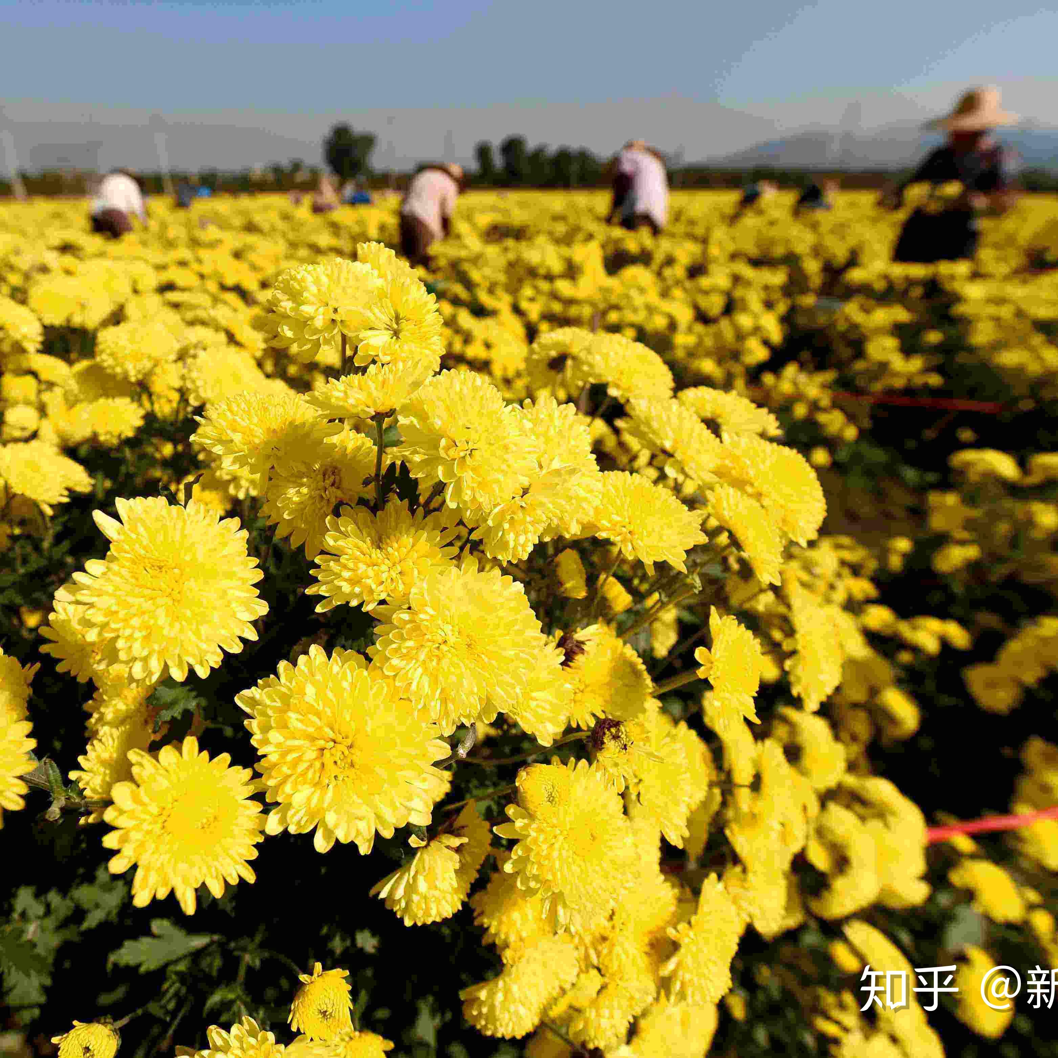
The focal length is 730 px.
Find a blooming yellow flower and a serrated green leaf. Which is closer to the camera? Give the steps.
Blooming yellow flower: pixel (341, 751), depth ≈ 19.0 cm
Serrated green leaf: pixel (156, 949), depth ≈ 25.1 cm
Depths: 19.0 < 25.1
Closer: blooming yellow flower
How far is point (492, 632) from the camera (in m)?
0.20
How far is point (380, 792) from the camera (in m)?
0.19
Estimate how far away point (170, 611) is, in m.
0.19
